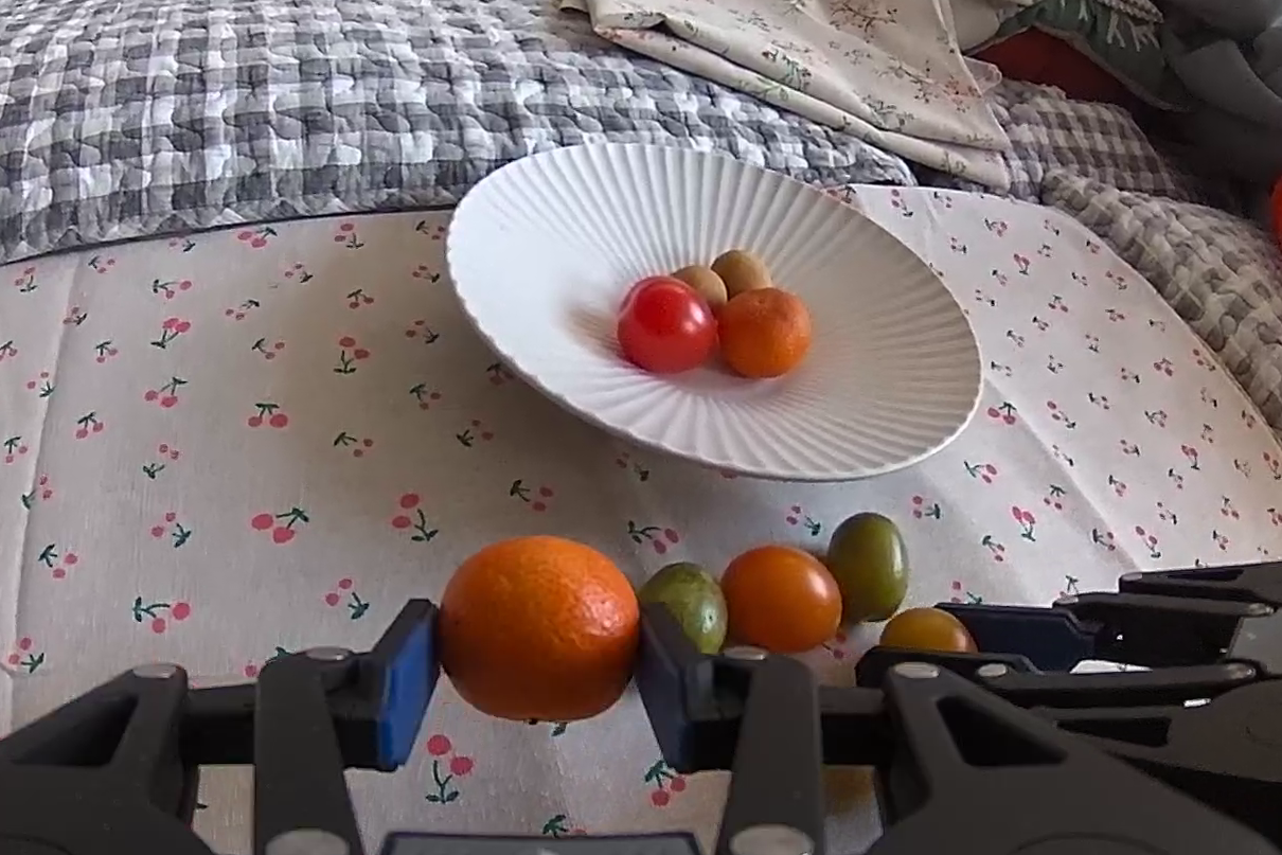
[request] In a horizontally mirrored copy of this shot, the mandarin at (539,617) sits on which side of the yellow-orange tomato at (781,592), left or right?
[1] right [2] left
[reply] 1
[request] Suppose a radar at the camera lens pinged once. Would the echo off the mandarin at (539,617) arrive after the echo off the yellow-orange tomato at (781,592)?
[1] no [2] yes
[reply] 1
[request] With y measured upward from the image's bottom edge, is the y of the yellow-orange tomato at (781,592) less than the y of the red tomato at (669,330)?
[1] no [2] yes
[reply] 2
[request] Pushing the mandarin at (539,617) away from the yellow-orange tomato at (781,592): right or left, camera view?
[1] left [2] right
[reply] 1
